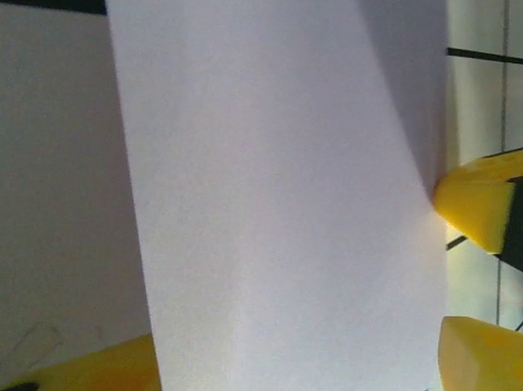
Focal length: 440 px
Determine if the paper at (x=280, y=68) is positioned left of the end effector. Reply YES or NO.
YES
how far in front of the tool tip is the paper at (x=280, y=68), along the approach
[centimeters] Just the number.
6.6
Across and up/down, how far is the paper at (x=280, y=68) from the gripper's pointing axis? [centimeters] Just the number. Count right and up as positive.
[-1.6, 4.2]
